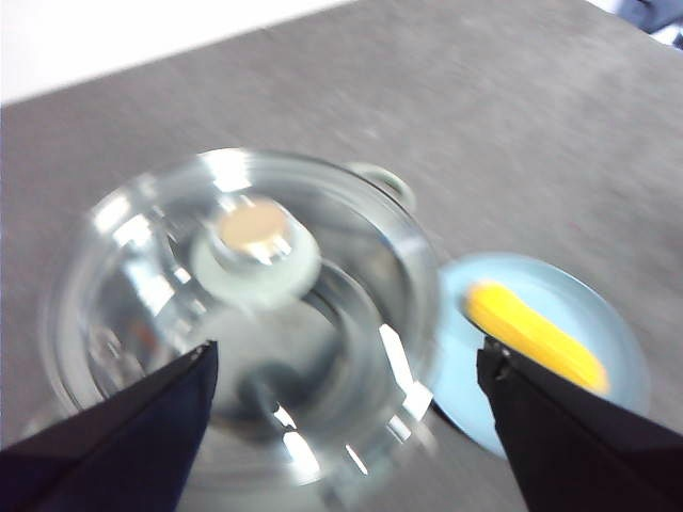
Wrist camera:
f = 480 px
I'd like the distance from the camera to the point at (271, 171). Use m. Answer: Approximately 0.368 metres
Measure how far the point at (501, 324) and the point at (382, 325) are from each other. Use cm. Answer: Approximately 11.5 centimetres
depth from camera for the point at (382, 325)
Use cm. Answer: Approximately 38.7 centimetres
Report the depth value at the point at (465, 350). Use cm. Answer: Approximately 43.6 centimetres
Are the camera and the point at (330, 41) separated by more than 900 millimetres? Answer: No
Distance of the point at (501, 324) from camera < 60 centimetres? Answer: Yes
